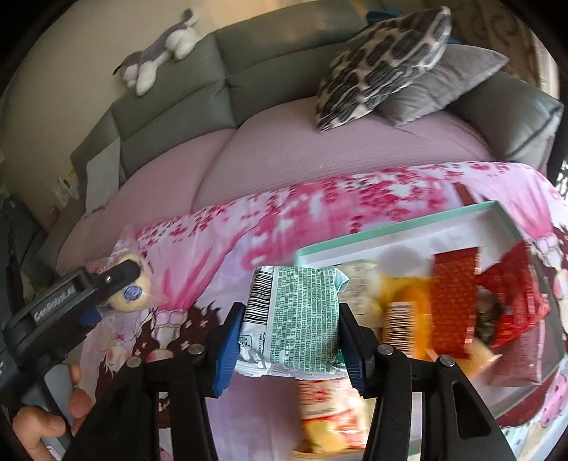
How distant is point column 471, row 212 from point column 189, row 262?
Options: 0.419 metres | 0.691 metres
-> 0.419 metres
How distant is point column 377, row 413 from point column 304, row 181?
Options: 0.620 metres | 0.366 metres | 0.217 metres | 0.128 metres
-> 0.366 metres
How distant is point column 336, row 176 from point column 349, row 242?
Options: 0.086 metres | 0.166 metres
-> 0.166 metres
